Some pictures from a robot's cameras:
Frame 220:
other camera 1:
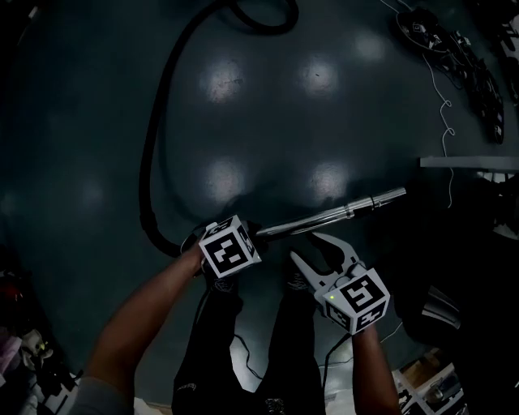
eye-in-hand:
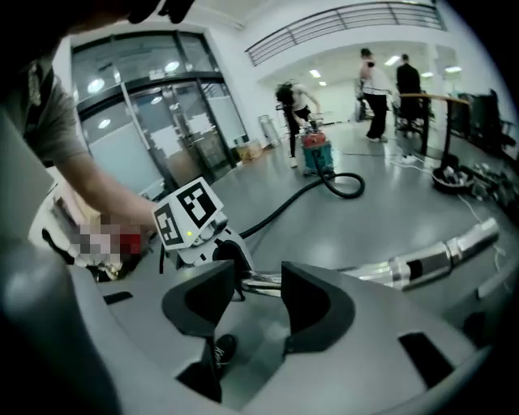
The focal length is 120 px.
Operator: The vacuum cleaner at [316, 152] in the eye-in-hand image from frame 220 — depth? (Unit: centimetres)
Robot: about 109 cm
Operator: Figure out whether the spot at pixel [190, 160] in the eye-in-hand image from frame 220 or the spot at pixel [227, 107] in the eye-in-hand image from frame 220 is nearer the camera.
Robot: the spot at pixel [190, 160] in the eye-in-hand image from frame 220
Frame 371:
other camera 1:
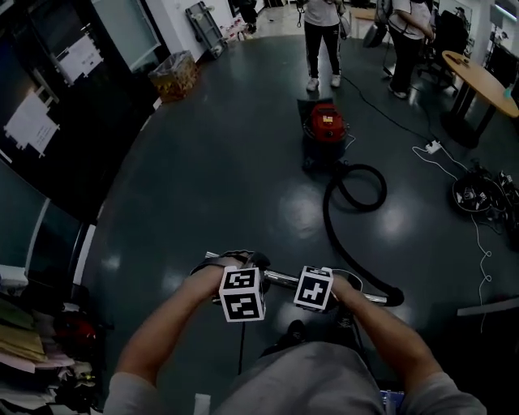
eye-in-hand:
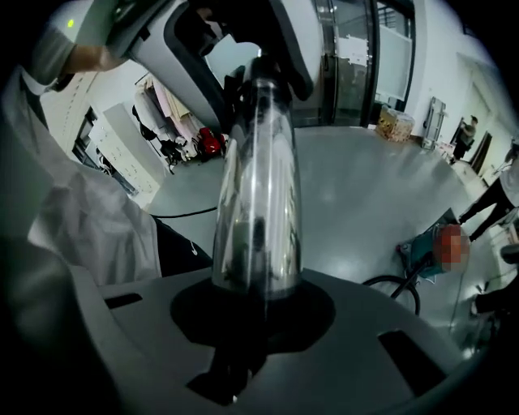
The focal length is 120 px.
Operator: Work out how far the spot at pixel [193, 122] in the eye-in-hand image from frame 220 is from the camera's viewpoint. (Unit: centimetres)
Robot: about 230 cm
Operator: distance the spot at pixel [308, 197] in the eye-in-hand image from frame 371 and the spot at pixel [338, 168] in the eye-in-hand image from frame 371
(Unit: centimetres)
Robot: about 60 cm
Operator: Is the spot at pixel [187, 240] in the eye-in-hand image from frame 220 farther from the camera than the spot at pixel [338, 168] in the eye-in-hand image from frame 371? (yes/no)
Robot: no
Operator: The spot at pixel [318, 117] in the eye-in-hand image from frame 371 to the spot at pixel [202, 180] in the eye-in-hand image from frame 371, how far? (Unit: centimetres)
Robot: about 221 cm
